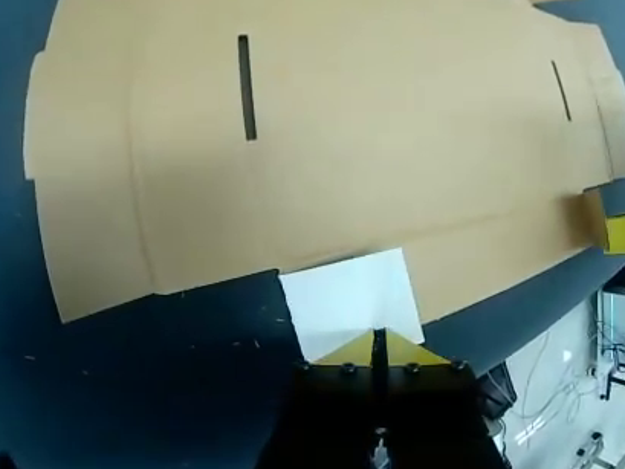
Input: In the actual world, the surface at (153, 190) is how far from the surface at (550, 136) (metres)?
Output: Best guess: 0.205 m.
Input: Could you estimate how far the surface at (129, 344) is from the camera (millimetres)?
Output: 105 mm or so.
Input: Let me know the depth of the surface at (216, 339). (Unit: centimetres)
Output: Roughly 11.2 cm from the viewpoint.
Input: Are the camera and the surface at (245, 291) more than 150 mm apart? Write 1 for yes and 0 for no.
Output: 0
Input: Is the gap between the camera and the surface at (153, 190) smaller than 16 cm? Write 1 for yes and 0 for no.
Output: 1
